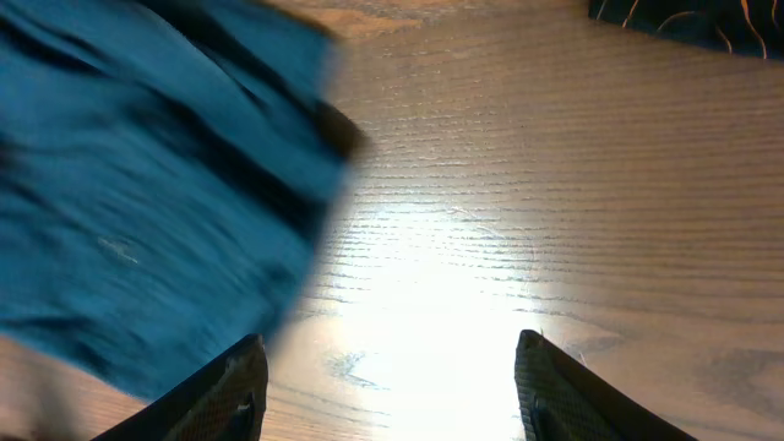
the fabric at [173, 167] offset left or right of the fingertips: 15 centimeters left.
end effector approach distance the fabric at [173, 167]: 20 centimeters.
